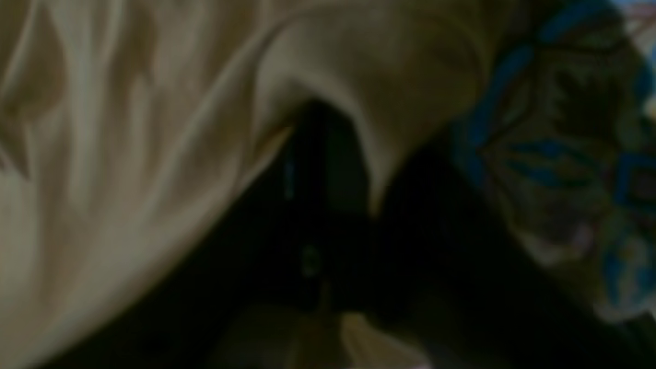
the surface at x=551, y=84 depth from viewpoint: 0.123 m
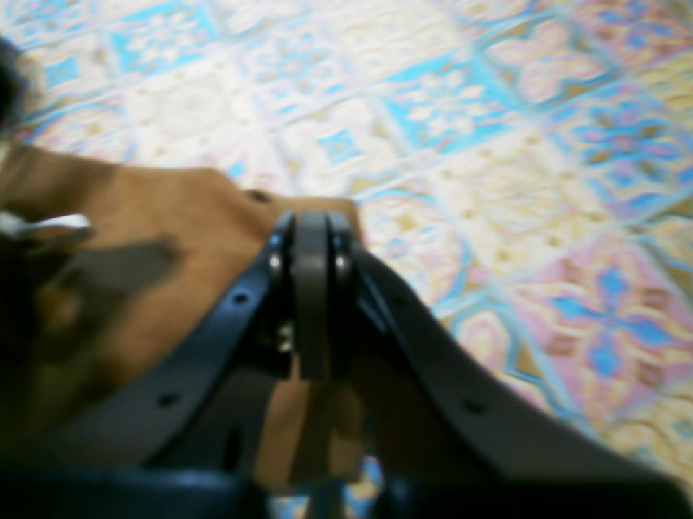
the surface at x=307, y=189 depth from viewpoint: 0.277 m
